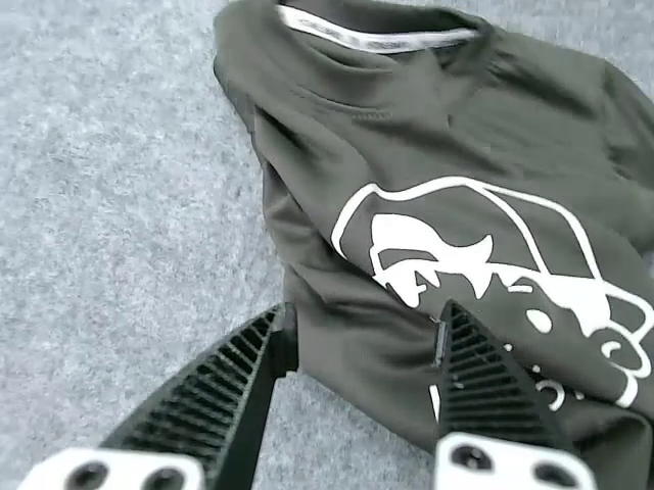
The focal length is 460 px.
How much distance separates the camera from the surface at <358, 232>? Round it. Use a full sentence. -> The surface at <358, 232> has a depth from the camera of 8 inches.
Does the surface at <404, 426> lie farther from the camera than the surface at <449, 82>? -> no
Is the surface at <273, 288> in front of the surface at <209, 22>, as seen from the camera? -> yes
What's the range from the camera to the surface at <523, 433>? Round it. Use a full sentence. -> The depth of the surface at <523, 433> is 3 inches.
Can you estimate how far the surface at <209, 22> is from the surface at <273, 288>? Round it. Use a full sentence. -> Between the surface at <273, 288> and the surface at <209, 22>, the distance is 6 inches.
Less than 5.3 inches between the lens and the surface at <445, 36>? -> no
